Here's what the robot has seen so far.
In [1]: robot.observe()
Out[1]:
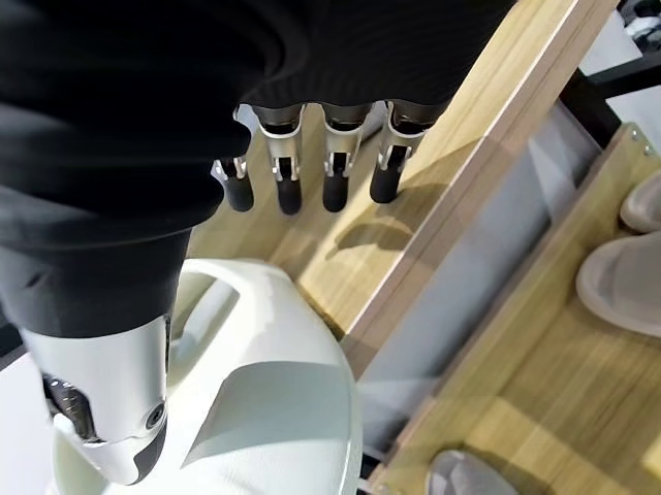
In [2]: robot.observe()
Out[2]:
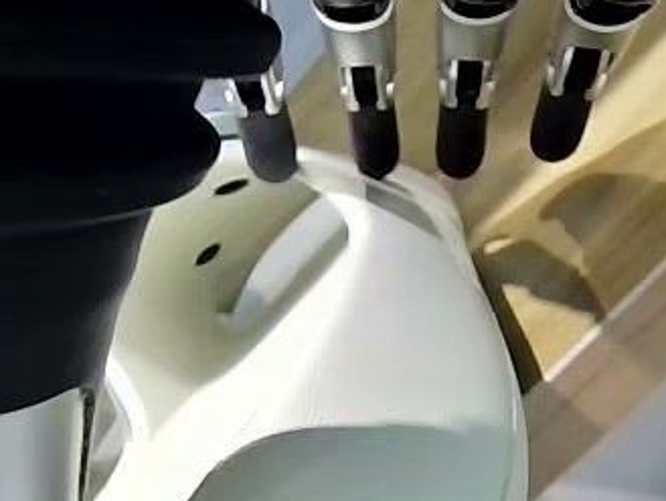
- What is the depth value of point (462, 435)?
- approximately 4.1 in
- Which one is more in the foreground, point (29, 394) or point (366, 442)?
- point (29, 394)
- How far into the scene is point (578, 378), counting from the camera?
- approximately 4.6 in
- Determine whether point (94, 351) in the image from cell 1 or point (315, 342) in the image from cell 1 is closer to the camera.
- point (94, 351) in the image from cell 1
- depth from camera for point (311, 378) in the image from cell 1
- approximately 4.2 in
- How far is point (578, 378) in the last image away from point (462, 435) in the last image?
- approximately 1.1 in
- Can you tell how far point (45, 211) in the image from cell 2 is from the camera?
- approximately 2.2 in
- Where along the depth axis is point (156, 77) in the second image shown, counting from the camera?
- approximately 2.2 in
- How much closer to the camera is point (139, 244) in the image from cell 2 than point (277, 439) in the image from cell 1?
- 1.0 in
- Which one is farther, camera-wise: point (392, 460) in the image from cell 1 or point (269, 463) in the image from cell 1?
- point (392, 460) in the image from cell 1
